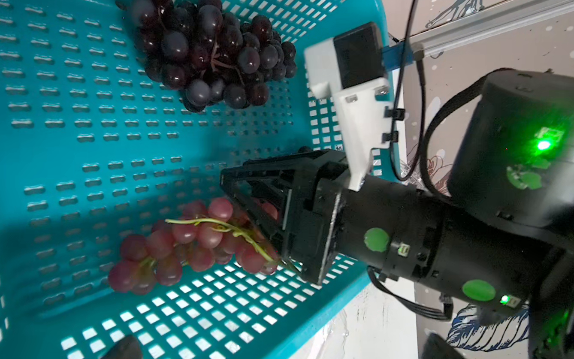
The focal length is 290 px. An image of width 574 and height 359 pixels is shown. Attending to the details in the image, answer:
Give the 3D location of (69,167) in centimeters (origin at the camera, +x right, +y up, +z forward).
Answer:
(-13.8, 0.7, 18.0)

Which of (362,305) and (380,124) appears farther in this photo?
(362,305)

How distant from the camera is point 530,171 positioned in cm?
12.5

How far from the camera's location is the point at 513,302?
6.10 inches

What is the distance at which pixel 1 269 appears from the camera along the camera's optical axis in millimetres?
150

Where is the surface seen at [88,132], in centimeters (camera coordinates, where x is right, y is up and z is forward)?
(-13.1, 2.9, 18.8)

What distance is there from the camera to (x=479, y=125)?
0.451 feet

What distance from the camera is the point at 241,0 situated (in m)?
0.249

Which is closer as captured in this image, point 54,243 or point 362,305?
point 54,243

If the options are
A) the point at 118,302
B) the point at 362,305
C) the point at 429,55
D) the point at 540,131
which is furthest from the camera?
the point at 429,55

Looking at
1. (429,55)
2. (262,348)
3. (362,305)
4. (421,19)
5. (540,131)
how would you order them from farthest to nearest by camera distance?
1. (429,55)
2. (421,19)
3. (362,305)
4. (262,348)
5. (540,131)

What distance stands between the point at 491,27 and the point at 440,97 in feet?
0.473

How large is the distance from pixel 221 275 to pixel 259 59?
0.538ft

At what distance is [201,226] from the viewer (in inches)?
7.99

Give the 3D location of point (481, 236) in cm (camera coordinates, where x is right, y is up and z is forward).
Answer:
(10.6, -2.9, 16.0)

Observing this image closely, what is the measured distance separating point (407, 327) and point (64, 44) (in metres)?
0.687

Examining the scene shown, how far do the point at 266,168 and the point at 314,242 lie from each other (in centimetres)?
6.1

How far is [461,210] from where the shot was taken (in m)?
0.168

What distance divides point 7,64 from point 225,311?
0.186 m

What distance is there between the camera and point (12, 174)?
0.159m

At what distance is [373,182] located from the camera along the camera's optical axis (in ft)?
0.630

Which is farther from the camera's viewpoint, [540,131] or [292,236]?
[292,236]

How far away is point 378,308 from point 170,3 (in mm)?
507
